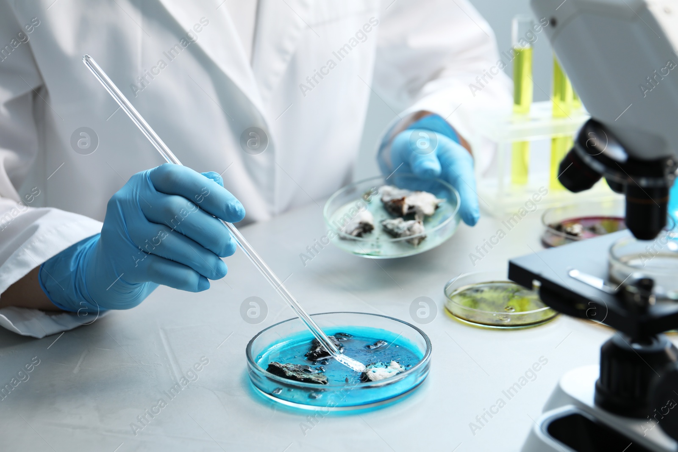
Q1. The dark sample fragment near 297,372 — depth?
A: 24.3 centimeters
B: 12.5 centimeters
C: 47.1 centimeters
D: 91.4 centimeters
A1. C: 47.1 centimeters

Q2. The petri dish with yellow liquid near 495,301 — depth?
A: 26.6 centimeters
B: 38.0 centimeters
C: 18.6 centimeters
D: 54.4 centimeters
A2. D: 54.4 centimeters

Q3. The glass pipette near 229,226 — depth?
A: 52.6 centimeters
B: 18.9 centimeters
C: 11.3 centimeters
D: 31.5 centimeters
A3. A: 52.6 centimeters

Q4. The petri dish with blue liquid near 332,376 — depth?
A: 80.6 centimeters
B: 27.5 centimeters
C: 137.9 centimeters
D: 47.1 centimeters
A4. D: 47.1 centimeters

